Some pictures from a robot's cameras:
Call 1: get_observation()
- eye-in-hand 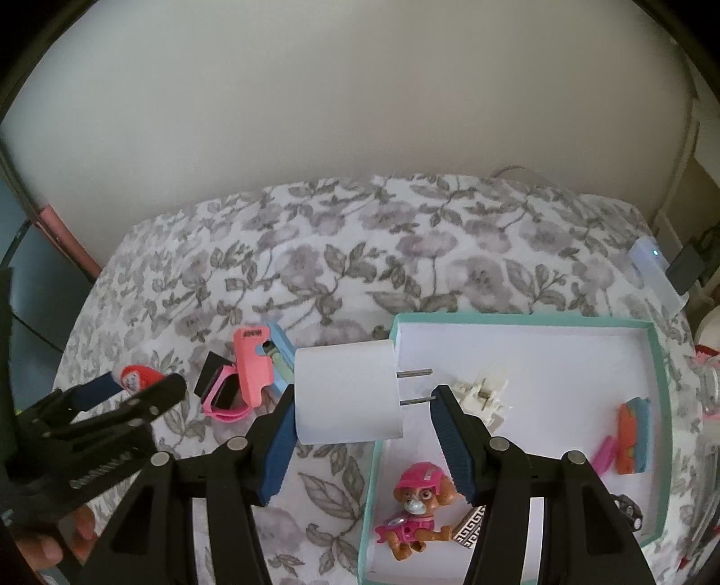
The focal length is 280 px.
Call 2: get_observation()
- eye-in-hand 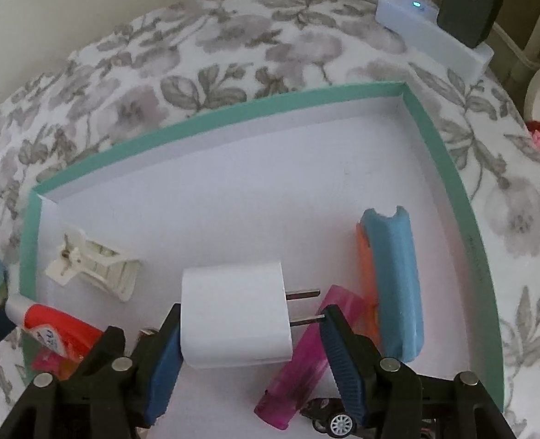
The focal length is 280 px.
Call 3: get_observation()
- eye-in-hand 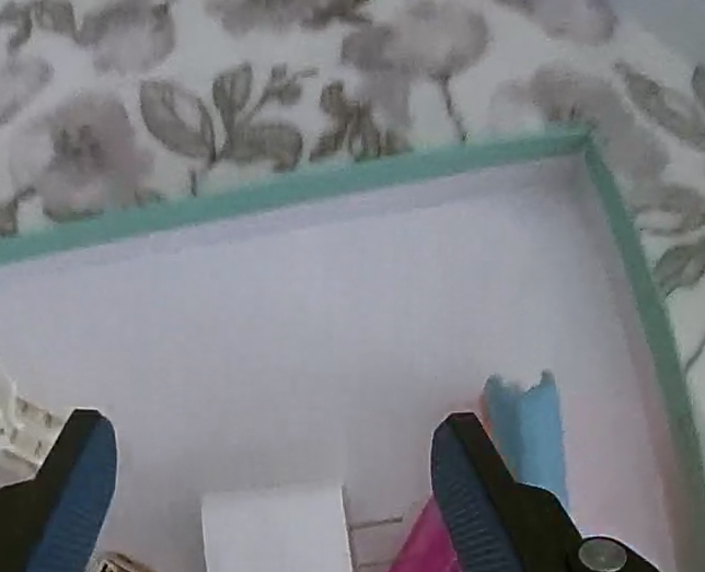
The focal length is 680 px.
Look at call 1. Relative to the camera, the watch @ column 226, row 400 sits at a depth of 24.9 cm.
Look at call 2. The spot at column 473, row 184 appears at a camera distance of 15.6 cm.
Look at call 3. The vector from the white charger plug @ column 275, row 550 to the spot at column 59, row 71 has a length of 25.8 cm.
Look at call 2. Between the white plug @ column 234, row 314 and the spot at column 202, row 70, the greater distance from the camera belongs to the spot at column 202, row 70.
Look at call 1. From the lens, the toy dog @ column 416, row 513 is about 15.4 cm away.
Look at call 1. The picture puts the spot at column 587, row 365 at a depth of 20.2 cm.
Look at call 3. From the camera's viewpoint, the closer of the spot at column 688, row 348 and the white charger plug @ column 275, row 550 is the white charger plug @ column 275, row 550.
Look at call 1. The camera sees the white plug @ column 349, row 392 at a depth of 10.3 cm.
